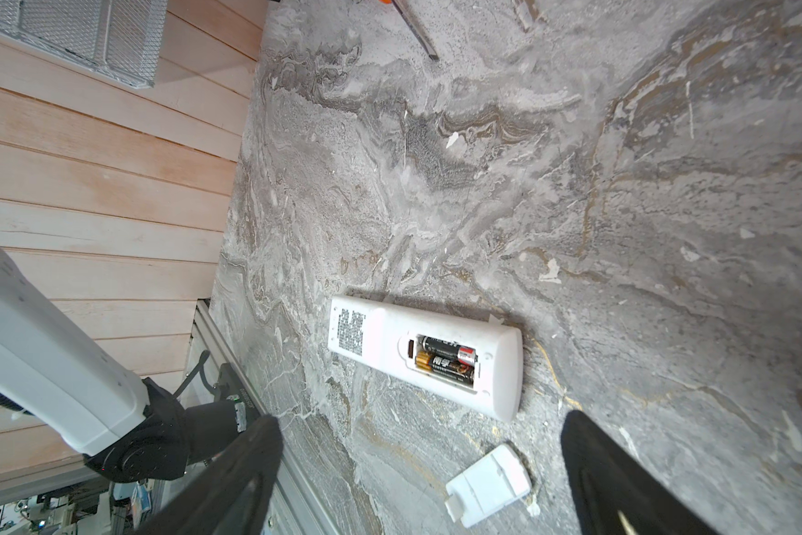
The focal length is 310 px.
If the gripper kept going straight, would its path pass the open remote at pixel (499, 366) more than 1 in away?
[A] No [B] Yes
[B] Yes
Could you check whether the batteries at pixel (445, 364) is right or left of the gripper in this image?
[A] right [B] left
[A] right
